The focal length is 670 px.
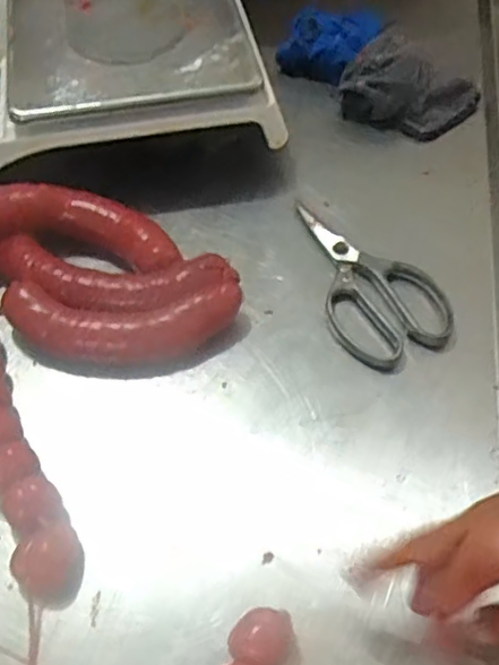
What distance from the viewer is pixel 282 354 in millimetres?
555

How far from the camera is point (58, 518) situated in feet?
1.475

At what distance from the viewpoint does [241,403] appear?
535 mm

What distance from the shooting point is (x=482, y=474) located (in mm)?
484

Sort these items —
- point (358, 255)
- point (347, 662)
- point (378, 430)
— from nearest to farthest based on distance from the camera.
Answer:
point (347, 662) < point (378, 430) < point (358, 255)

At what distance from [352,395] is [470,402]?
92 mm

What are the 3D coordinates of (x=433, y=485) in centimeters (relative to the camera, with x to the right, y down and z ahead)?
(13.5, 11.2, 48.8)

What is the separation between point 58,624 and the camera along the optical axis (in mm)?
423

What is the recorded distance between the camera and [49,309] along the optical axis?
544mm

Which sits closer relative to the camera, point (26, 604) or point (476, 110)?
point (26, 604)

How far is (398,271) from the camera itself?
600 mm

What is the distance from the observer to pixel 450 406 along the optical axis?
20.58 inches

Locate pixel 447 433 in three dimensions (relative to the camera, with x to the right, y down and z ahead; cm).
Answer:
(15.0, 7.7, 50.6)

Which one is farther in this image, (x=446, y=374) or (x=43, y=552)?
(x=446, y=374)

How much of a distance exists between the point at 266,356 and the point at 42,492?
0.673 feet

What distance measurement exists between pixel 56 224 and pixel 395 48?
39.6 cm

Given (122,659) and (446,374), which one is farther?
(446,374)

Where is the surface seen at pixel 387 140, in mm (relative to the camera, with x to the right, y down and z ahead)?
(147, -203, 733)

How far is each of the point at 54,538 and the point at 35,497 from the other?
0.106 ft

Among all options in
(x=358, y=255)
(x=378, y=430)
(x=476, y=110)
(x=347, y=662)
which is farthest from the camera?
(x=476, y=110)

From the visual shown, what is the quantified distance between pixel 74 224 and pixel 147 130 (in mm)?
110

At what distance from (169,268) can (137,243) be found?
4.4 cm

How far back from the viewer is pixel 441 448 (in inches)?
19.69
